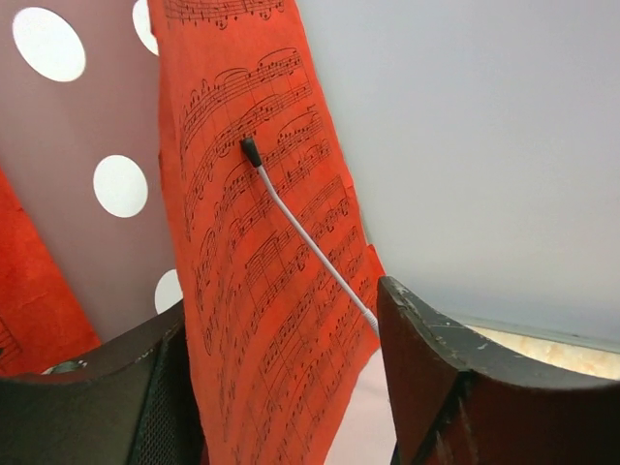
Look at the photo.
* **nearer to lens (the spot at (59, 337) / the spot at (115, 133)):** the spot at (59, 337)
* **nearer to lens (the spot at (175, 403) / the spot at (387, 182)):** the spot at (175, 403)
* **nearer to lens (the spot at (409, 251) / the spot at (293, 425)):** the spot at (293, 425)
